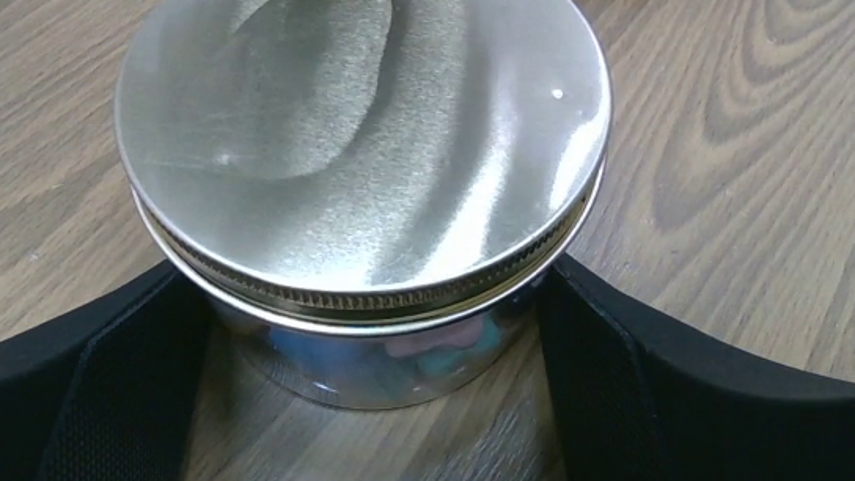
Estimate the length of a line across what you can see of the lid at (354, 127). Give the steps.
Physical size: about 7.6 cm
Edges: (119, 144), (609, 109)
Size in pixels = sqrt((609 - 119)^2 + (144 - 109)^2) = 491 px
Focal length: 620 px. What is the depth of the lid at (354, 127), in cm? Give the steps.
Depth = focal length * physical size / size in pixels = 620 * 7.6 / 491 = 9.6 cm
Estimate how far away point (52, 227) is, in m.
0.159
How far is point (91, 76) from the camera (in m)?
0.187
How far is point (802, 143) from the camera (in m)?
0.178
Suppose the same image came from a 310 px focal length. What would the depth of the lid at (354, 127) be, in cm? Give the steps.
Depth = focal length * physical size / size in pixels = 310 * 7.6 / 491 = 4.8 cm
